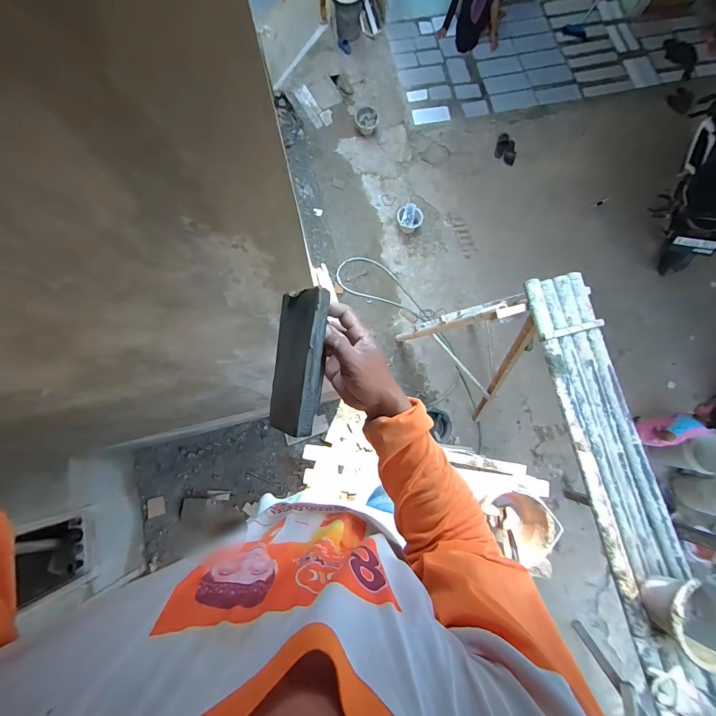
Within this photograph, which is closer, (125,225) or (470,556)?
(470,556)

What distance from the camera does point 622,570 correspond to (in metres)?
1.27

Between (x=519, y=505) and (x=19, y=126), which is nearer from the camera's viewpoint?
(x=19, y=126)

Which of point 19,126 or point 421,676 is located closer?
point 421,676

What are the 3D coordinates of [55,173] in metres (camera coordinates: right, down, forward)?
(-0.292, -0.178, 0.301)

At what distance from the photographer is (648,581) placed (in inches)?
49.49

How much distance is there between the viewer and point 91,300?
502 mm

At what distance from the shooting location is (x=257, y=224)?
0.43 m

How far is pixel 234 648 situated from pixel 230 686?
0.02 m

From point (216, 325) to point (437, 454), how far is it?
1.978ft

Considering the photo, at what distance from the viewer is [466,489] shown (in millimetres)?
362

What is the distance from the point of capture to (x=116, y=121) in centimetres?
26.6

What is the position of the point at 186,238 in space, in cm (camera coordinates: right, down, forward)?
(-23.4, -16.3, 42.5)

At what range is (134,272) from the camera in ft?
1.54

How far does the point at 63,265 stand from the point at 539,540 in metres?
1.55

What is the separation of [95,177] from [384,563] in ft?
1.55

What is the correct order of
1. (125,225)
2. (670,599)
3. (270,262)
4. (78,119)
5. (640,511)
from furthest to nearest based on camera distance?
(640,511)
(670,599)
(270,262)
(125,225)
(78,119)

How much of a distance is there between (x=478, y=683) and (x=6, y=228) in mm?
600

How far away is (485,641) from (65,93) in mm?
512

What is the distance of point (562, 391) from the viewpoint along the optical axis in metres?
1.39

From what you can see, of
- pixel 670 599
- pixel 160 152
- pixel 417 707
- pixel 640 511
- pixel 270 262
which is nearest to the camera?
pixel 417 707

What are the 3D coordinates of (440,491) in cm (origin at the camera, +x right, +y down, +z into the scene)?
(9.3, 15.1, 35.2)

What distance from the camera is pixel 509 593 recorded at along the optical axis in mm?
294
